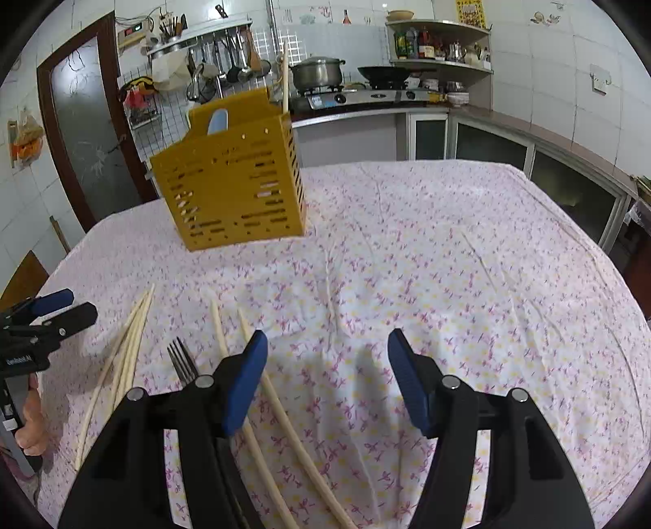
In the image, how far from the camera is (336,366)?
15.3 cm

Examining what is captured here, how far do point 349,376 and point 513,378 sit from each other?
0.113m

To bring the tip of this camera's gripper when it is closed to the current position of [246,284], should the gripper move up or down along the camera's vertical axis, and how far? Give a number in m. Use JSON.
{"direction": "up", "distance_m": 0.021}

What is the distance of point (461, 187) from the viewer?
311mm

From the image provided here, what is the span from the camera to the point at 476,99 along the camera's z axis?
4.217 ft

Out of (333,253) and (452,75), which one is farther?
(452,75)

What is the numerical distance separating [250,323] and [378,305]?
100 mm

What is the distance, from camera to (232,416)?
0.214 feet

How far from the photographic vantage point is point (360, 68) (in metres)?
1.071

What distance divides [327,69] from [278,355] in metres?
1.240

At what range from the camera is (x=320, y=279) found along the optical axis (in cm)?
21.4

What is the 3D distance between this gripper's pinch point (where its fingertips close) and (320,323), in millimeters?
52

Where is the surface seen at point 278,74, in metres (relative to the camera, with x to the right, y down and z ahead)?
(-0.281, -1.123, 1.122)

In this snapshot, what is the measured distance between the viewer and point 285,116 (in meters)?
0.214

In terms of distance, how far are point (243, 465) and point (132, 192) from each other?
5.564ft

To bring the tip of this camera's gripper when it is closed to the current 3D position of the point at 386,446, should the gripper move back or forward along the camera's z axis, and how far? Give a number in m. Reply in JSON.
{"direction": "back", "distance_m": 0.020}

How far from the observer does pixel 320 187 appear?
345 mm

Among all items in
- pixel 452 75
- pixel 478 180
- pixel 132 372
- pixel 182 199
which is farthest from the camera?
pixel 452 75

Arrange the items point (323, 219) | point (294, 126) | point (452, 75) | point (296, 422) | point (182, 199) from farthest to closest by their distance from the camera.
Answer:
point (452, 75), point (294, 126), point (323, 219), point (182, 199), point (296, 422)

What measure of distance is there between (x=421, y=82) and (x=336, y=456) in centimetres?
199.9

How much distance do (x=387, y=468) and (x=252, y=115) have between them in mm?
344

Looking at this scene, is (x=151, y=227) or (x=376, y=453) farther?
(x=151, y=227)

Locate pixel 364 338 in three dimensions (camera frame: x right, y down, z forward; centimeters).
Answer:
(2.6, 4.9, 16.6)

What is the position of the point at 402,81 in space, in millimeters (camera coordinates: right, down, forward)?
(423, -1030, 1067)

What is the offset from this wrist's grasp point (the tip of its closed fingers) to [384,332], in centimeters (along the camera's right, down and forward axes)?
(3.9, 0.9, 3.8)

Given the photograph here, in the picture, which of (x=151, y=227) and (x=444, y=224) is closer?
(x=444, y=224)

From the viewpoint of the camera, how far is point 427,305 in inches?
6.99
